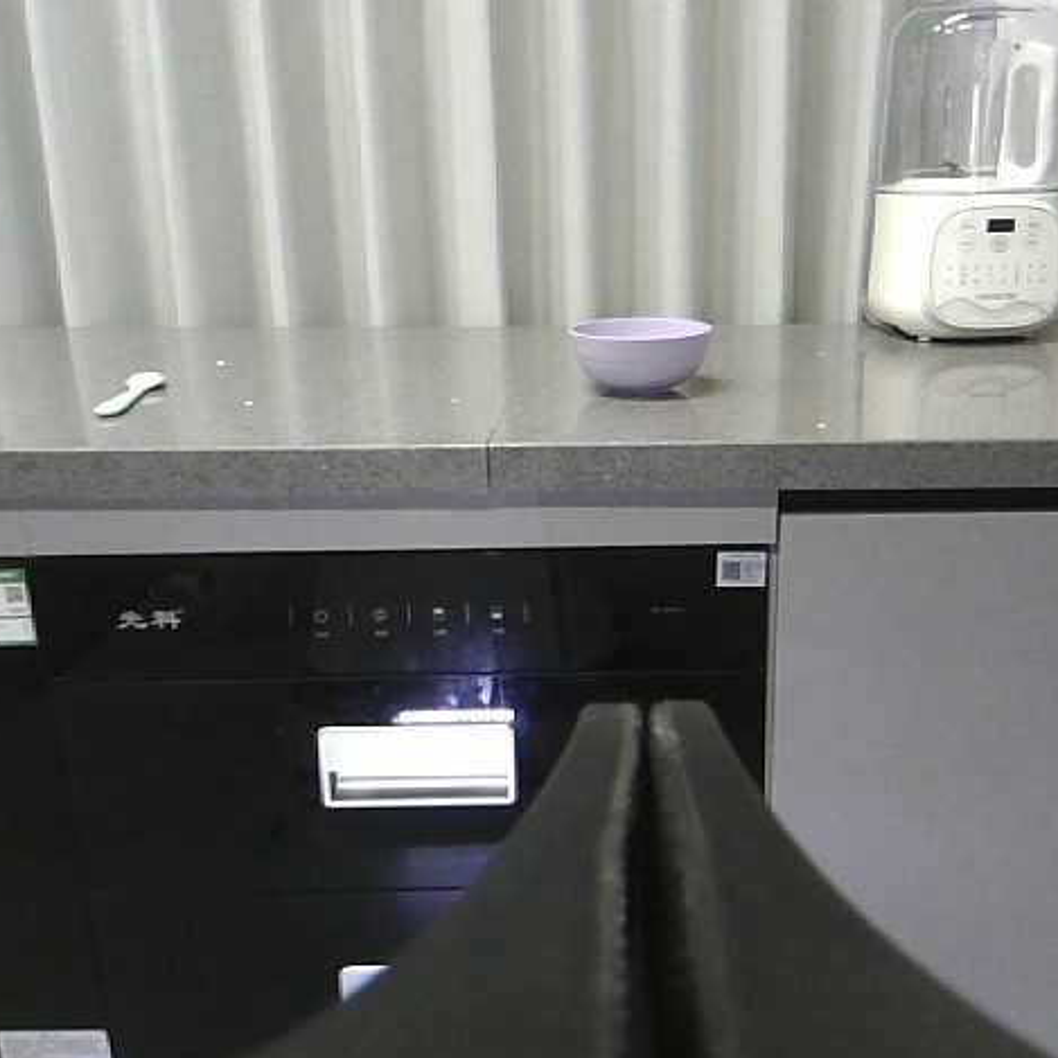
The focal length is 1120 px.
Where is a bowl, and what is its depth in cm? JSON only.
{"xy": [637, 355], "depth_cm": 96.7}
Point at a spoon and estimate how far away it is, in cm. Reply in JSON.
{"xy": [136, 393], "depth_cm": 100.5}
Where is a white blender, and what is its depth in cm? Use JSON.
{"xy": [968, 219], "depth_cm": 120.6}
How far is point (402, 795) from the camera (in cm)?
94.9
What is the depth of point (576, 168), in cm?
139.2
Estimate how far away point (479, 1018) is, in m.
0.064
